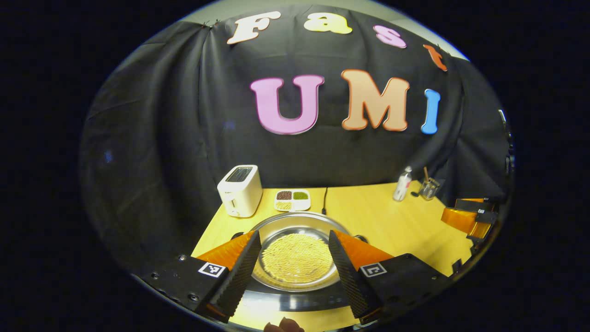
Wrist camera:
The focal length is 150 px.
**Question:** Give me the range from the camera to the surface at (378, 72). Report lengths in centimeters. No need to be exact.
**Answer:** 42 centimeters.

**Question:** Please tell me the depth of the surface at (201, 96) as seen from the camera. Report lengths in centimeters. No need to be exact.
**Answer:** 53 centimeters.

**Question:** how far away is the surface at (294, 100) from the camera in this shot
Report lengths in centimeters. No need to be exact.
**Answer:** 55 centimeters.

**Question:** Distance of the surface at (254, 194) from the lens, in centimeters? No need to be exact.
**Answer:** 57 centimeters.

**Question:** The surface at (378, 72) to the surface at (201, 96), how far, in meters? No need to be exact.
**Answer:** 0.82 meters.

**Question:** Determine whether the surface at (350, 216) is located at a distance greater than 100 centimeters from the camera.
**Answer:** Nope.

